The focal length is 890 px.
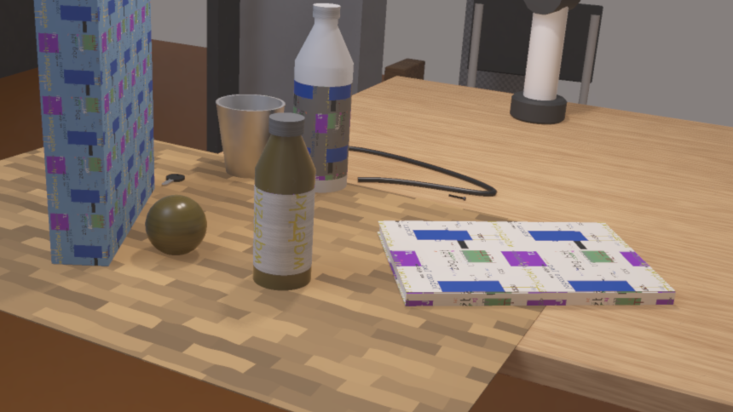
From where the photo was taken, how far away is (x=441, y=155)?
3.947ft

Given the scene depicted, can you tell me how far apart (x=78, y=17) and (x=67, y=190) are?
0.152 meters

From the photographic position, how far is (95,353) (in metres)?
2.307

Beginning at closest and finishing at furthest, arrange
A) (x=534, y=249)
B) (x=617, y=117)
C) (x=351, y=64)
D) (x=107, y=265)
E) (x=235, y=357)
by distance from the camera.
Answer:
(x=235, y=357) < (x=107, y=265) < (x=534, y=249) < (x=351, y=64) < (x=617, y=117)

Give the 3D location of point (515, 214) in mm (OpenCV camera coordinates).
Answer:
(167, 10, 1003)

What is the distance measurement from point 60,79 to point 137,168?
0.586 feet

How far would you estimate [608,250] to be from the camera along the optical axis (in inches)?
34.70

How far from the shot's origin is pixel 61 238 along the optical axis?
0.796 m

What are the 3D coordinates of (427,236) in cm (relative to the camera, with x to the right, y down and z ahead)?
(6.0, 3.0, 88.8)

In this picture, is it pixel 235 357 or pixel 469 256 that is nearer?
pixel 235 357

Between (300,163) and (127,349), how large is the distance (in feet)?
0.678

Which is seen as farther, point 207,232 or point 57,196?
point 207,232

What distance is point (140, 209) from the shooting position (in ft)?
3.059

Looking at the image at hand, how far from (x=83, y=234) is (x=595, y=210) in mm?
568

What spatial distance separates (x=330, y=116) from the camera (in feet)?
3.279

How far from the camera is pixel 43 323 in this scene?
703 mm

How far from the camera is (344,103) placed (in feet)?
3.298
